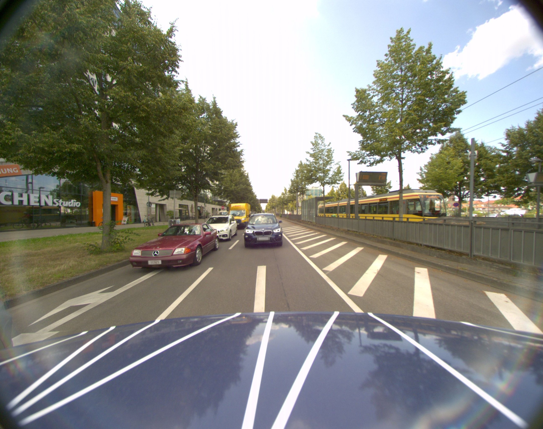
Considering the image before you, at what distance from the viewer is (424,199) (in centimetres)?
1480

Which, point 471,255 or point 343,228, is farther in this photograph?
point 343,228

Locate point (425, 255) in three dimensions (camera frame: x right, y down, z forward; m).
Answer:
(4.72, 1.20, 5.88)

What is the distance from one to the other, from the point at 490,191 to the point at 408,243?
29.6 m

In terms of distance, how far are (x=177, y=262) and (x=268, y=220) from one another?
248 inches

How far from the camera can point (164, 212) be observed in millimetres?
38162

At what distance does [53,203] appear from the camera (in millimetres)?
17307

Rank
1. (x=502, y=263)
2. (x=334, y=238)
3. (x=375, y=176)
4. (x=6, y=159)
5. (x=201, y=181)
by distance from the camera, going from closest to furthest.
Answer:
(x=502, y=263)
(x=6, y=159)
(x=375, y=176)
(x=334, y=238)
(x=201, y=181)

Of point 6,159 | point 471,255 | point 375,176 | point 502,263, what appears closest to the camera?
point 502,263

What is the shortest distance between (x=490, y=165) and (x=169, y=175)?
36217 mm

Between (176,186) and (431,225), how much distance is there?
18148 mm

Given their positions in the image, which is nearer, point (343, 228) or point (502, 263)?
point (502, 263)

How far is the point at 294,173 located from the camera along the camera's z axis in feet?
90.7

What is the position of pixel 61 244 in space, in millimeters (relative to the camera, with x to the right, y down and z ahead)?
(-10814, 1440, 9785)

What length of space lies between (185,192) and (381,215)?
19.6 meters

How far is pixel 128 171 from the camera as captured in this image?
898 cm

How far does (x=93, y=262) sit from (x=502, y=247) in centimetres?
1129

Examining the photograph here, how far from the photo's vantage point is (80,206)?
19.7 metres

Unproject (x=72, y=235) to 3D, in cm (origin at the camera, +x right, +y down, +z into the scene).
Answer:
(-1345, 129, 1280)

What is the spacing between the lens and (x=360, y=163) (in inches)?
368

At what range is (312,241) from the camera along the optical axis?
36.4ft

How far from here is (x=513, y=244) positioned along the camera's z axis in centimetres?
390

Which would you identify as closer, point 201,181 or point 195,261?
point 195,261
